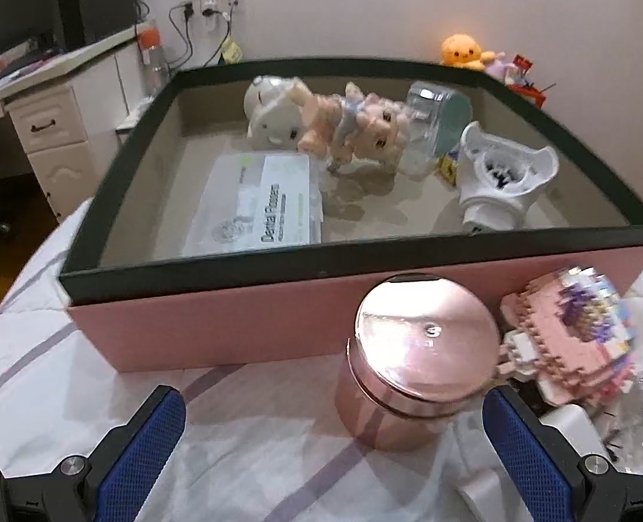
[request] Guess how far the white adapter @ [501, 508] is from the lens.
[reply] 82 millimeters
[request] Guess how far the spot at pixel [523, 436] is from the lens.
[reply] 74 millimeters
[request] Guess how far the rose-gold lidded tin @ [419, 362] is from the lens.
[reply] 92 millimeters
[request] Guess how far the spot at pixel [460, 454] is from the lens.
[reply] 114 millimeters
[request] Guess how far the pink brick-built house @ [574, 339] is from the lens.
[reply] 105 millimeters
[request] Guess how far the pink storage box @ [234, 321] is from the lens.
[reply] 120 millimeters
